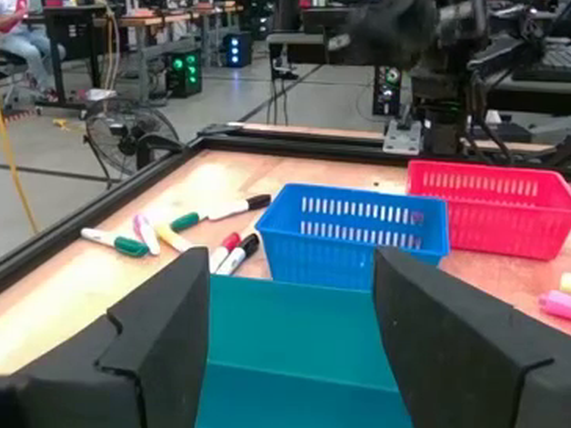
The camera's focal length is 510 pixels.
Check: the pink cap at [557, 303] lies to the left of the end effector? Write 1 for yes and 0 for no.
0

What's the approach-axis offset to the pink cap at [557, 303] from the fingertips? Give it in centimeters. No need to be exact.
24 centimeters.

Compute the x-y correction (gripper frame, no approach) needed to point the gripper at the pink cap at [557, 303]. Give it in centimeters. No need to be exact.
Right 24 centimeters, down 17 centimeters.

